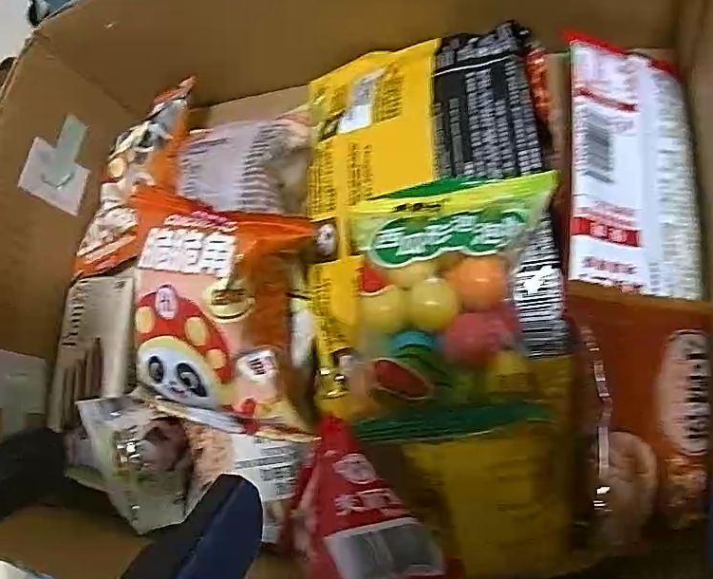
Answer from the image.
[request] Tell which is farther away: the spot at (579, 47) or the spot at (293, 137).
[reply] spot at (293, 137)
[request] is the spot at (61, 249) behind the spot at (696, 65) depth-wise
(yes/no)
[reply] Yes
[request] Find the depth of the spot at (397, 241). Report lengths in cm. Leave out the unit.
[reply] 20
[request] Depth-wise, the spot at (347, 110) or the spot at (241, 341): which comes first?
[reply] spot at (241, 341)
